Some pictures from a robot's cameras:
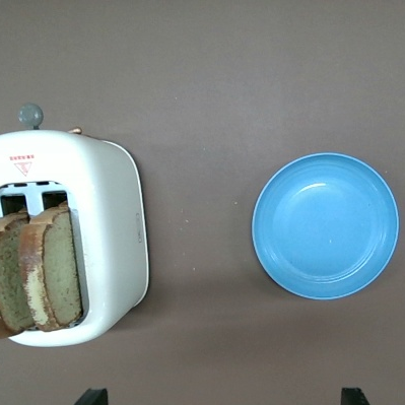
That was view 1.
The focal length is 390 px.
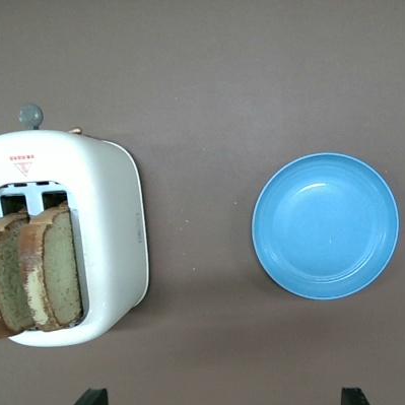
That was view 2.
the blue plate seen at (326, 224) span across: 0.200 m
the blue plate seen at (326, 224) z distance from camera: 0.547 m
